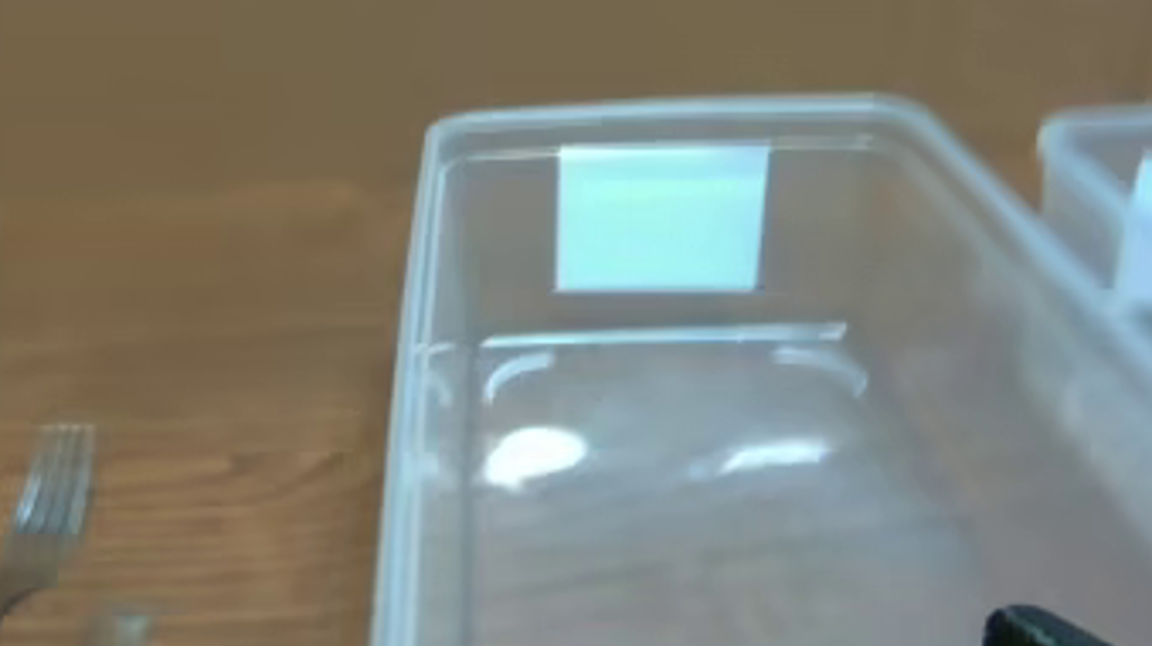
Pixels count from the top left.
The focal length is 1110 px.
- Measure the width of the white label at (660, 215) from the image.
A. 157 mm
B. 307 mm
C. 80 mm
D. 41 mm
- C.
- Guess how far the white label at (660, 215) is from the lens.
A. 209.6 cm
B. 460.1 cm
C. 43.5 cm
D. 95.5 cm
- C.
